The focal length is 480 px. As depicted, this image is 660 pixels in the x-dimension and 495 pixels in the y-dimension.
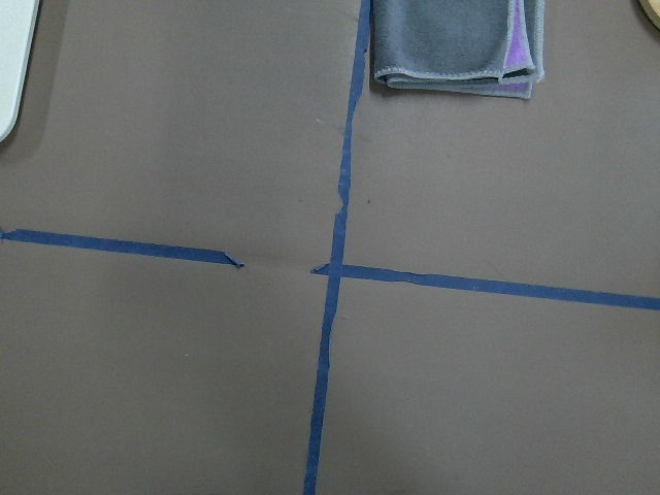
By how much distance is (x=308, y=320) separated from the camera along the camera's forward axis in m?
0.379

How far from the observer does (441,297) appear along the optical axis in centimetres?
38.1

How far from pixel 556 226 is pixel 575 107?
0.098 m

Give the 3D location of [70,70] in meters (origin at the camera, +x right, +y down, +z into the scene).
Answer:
(-0.209, -0.140, 0.381)

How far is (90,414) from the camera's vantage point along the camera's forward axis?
37.4 centimetres

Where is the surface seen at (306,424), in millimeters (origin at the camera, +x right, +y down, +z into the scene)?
(-19, 141, 377)

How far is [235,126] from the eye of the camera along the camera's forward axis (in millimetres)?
382

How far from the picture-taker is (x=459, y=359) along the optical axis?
0.380 metres

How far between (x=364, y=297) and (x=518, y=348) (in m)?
0.129

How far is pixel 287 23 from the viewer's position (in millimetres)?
384

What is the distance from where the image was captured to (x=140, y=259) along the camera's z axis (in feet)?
1.240

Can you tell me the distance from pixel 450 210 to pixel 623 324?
16.6cm

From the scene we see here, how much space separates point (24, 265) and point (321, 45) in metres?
0.294

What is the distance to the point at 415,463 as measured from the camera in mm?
377

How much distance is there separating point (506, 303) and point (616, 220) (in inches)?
4.40

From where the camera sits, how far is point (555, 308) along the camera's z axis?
382mm

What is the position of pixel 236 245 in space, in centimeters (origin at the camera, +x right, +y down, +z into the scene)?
(-7.5, 0.0, 37.9)

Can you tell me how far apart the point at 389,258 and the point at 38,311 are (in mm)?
281
